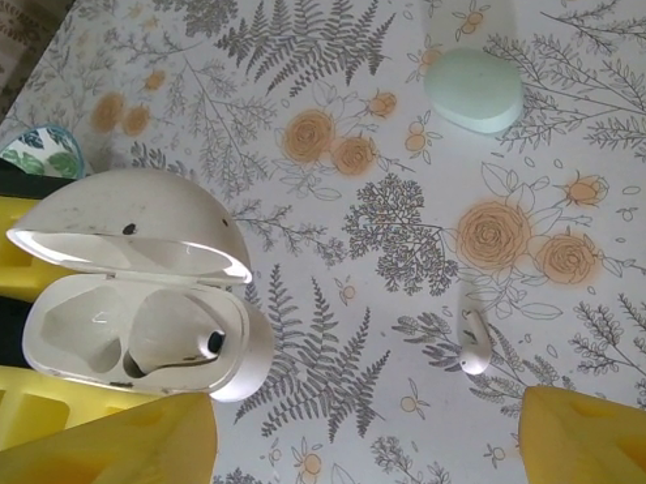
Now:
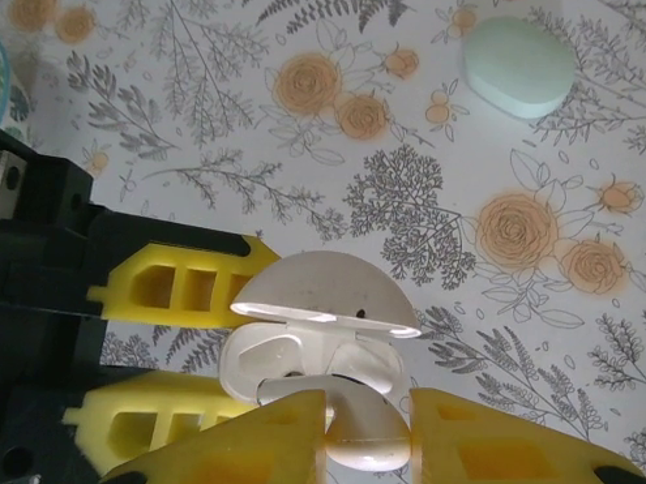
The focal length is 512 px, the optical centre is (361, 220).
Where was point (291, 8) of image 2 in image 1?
[292, 76]
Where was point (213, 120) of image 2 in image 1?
[237, 178]
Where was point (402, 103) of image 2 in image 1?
[385, 139]
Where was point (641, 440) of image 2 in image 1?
hidden
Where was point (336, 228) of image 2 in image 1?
[338, 254]
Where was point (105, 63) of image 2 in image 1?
[157, 146]
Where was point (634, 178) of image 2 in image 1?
[598, 170]
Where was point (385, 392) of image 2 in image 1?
moved
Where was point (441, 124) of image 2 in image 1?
[419, 151]
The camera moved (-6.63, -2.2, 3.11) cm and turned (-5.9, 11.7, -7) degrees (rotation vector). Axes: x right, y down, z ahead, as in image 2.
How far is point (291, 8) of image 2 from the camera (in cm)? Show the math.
Match in image 1: (292, 76)
Lens distortion: small
Corrected for the turn = (292, 76) rotated by (5.9, -11.7, 7) degrees = (200, -6)
Parallax in x = 200 - 291 = -91 px
Pixels from centre = 200 - 361 = -161 px
Depth = (focal length · move right - pixels from centre · move ahead) / parallax = (512 · (-6.63) - (-161) · 3.11) / (-91) = (-3394.56 - (-500.71)) / (-91) = -2893.85 / (-91) = 31.8 cm
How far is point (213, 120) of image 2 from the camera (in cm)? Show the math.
Match in image 1: (237, 178)
Lens distortion: small
Corrected for the turn = (237, 178) rotated by (5.9, -11.7, 7) degrees = (126, 96)
Parallax in x = 126 - 213 = -87 px
Pixels from centre = 126 - 361 = -235 px
Depth = (focal length · move right - pixels from centre · move ahead) / parallax = (512 · (-6.63) - (-235) · 3.11) / (-87) = (-3394.56 - (-730.85)) / (-87) = -2663.71 / (-87) = 30.6 cm
